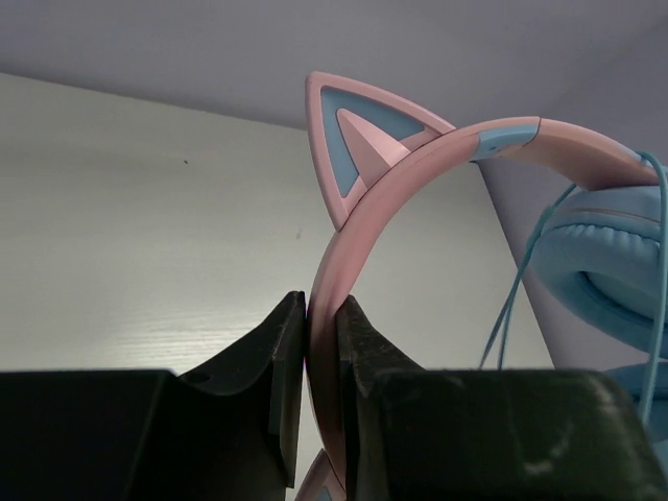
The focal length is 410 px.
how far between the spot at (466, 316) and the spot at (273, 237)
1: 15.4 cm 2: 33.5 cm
2

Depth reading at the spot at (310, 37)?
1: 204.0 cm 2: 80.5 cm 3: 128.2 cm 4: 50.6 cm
4

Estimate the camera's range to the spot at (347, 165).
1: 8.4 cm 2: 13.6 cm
2

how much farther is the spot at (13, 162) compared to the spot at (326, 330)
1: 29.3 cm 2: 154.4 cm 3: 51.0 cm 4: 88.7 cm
1

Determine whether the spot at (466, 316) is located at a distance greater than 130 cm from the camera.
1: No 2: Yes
1

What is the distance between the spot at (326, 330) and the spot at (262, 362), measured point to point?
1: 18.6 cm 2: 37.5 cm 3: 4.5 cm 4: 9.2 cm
3

